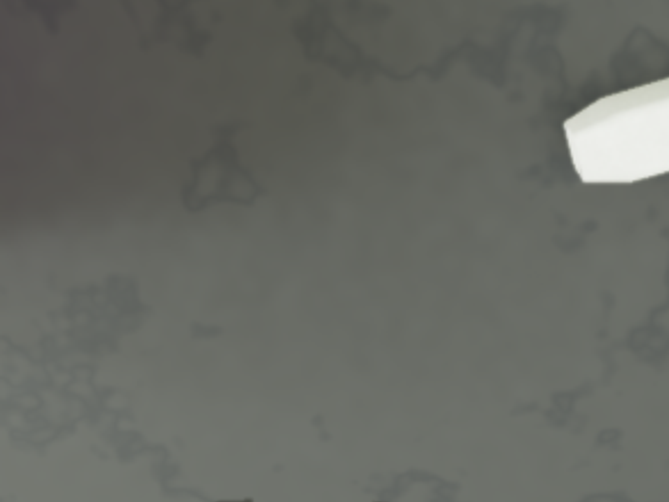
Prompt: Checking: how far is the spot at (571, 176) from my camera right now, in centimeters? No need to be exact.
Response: 16 cm

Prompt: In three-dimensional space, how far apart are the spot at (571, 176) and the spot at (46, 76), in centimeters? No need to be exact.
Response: 8 cm

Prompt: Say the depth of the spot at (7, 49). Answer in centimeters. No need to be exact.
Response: 15 cm

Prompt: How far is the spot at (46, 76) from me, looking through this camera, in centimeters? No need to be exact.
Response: 15 cm

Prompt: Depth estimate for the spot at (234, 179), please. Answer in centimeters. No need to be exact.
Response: 16 cm

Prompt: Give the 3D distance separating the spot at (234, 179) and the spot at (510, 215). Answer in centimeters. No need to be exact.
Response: 4 cm

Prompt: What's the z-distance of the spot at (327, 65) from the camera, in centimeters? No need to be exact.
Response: 15 cm

